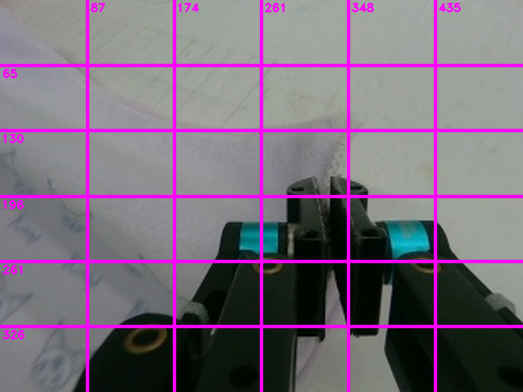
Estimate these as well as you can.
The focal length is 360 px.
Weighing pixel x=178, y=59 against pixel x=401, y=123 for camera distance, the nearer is pixel x=401, y=123.
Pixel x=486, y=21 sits 9.1in from the camera.
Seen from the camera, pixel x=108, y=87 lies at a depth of 10.9in.
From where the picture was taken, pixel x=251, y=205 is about 7.4in away.
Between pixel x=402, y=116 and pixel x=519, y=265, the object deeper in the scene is pixel x=402, y=116.
